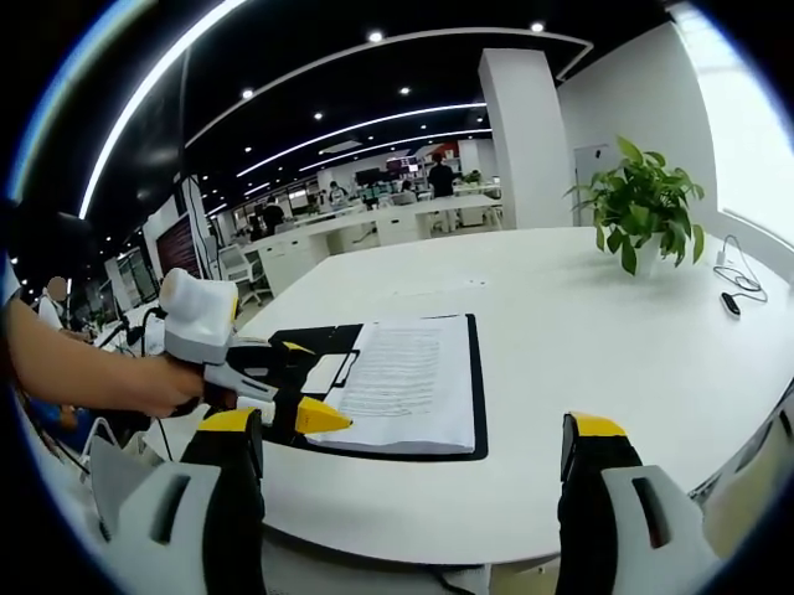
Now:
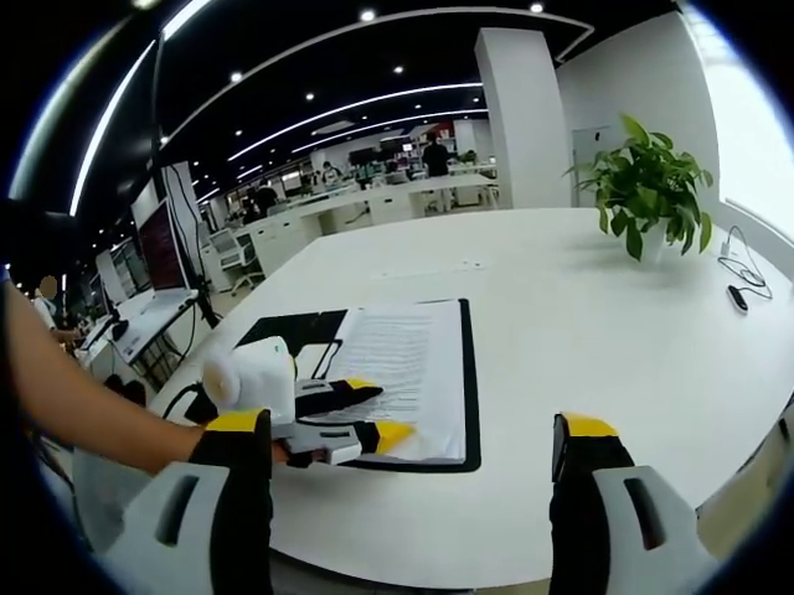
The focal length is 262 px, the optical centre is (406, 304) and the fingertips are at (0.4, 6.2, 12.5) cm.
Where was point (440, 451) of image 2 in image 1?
[451, 442]
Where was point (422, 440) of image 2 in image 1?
[435, 433]
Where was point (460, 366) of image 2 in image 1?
[468, 371]
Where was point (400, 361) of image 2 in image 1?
[413, 366]
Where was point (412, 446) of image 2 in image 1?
[426, 438]
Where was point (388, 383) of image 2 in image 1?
[404, 384]
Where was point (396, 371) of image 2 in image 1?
[410, 374]
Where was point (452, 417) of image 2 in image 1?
[461, 413]
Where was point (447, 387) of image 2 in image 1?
[456, 388]
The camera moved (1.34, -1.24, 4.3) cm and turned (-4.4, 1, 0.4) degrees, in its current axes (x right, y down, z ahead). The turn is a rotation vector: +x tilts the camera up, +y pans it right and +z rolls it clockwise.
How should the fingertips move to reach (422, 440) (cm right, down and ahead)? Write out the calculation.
In image 1: (435, 433)
Lens distortion: small
Corrected for the turn = (435, 433) rotated by (4.4, -1, -0.4) degrees = (430, 408)
Parallax in y = 408 − 440 = -32 px
Pixels from centre = 408 − 304 = 104 px
Depth = (focal length × move down − pixels from centre × move ahead) / parallax = (262 × (-1.24) − 104 × 4.3) / (-32) = (-324.88 − 447.2) / (-32) = -772.08 / (-32) = 24.1 cm
Right of the camera ≈ 1.6 cm
Down from the camera ≈ 13.9 cm
From the fingertips = (right, down, depth) − fingertips = (1.6, 13.9, 24.1) − (0.4, 6.2, 12.5) = (1.2, 7.7, 11.6) cm
Between the fingers? no
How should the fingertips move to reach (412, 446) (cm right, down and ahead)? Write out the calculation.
In image 1: (426, 438)
Lens distortion: small
Corrected for the turn = (426, 438) rotated by (4.4, -1, -0.4) degrees = (422, 413)
Parallax in y = 413 − 446 = -33 px
Pixels from centre = 413 − 304 = 109 px
Depth = (focal length × move down − pixels from centre × move ahead) / parallax = (262 × (-1.24) − 109 × 4.3) / (-33) = (-324.88 − 468.7) / (-33) = -793.58 / (-33) = 24.0 cm
Right of the camera ≈ 0.6 cm
Down from the camera ≈ 14.5 cm
From the fingertips = (right, down, depth) − fingertips = (0.6, 14.5, 24.0) − (0.4, 6.2, 12.5) = (0.2, 8.3, 11.5) cm
Between the fingers? no
